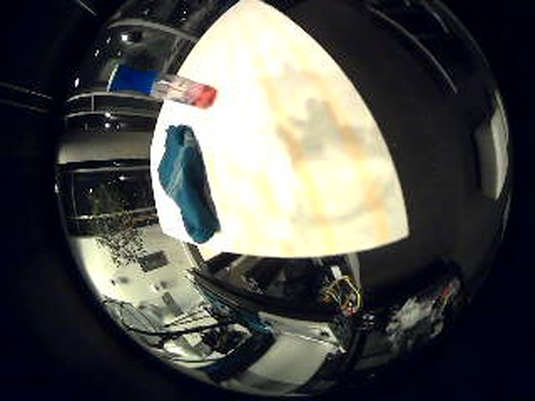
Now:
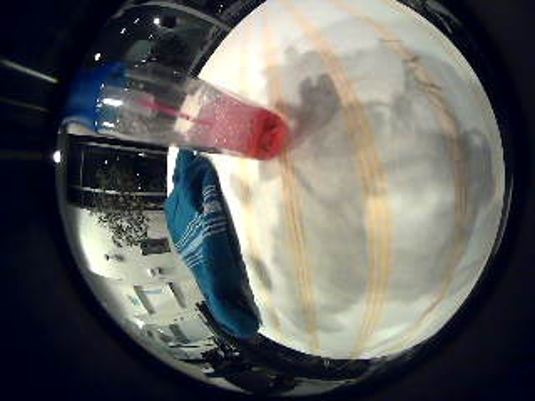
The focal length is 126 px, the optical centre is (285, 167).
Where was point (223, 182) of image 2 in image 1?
[195, 133]
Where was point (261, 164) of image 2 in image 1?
[209, 109]
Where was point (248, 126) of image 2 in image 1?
[200, 89]
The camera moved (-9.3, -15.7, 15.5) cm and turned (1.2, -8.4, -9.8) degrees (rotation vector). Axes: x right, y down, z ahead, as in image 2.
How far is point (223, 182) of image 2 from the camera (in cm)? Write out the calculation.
In image 1: (195, 133)
Lens distortion: too large to triangulate
Depth ~ 18.1 cm
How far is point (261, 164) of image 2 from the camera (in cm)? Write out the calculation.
In image 1: (209, 109)
Lens distortion: too large to triangulate
Depth ~ 13.5 cm
